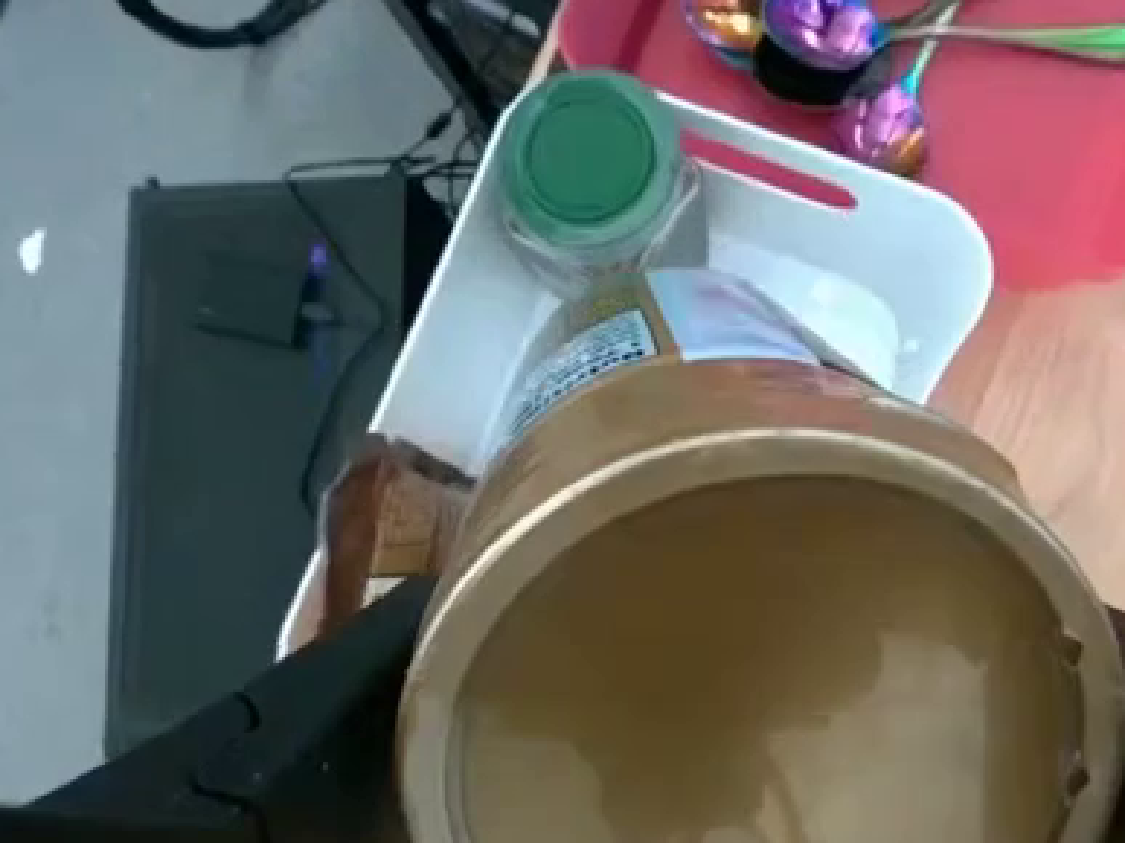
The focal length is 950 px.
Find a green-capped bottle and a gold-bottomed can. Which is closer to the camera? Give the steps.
Green-capped bottle: pixel (585, 170), depth ≈ 22.0 cm
Gold-bottomed can: pixel (760, 684), depth ≈ 8.4 cm
Depths: 8.4 < 22.0
Closer to the camera: gold-bottomed can
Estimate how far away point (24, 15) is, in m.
1.299
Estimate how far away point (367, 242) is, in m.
0.720
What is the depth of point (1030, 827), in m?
0.079
